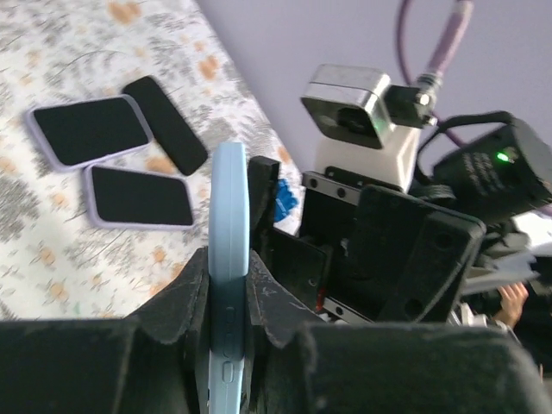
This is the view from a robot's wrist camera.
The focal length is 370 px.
Question: What is the true length of the black phone at x=175, y=137, not its size in pixels? Reply in plain English.
Answer: around 0.149m

Question: Which is closer: the black phone at x=175, y=137, the phone case at x=30, y=122? Reply in plain English.
Answer: The phone case is in front.

